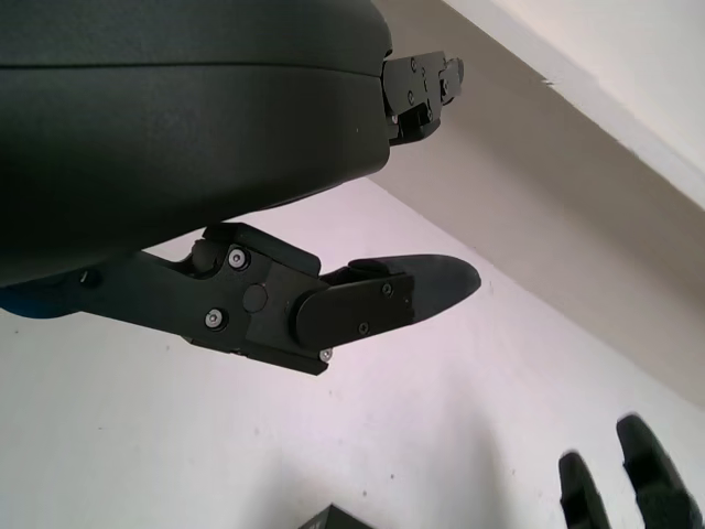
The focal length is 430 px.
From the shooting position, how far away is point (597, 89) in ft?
1.718

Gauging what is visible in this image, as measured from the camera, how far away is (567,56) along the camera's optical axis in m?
0.520

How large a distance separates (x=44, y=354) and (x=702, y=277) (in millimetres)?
787

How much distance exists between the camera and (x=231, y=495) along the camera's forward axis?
0.248 m

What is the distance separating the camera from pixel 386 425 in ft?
1.141

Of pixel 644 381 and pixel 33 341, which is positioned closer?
pixel 33 341

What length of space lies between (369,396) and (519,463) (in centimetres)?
16.2

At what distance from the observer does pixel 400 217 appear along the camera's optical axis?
0.568m

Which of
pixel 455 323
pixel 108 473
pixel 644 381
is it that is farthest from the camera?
pixel 644 381

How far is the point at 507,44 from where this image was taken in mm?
511

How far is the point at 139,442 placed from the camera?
0.241 m

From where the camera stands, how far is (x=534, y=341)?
1.863ft

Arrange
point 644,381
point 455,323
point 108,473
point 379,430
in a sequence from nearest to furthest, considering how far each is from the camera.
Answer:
point 108,473 → point 379,430 → point 455,323 → point 644,381

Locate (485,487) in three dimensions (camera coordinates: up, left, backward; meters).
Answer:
(-0.186, -0.110, -0.352)

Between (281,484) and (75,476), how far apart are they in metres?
0.112

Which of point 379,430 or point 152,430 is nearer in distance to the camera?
point 152,430

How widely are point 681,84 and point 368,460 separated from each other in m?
0.604

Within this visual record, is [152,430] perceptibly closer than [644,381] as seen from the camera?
Yes

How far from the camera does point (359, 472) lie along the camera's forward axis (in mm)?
302

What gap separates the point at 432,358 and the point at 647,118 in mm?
428

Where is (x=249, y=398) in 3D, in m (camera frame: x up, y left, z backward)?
(-0.094, 0.070, -0.295)

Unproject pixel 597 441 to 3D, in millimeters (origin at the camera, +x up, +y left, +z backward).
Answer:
(-207, -282, -491)

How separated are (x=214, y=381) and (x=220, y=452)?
0.047 metres
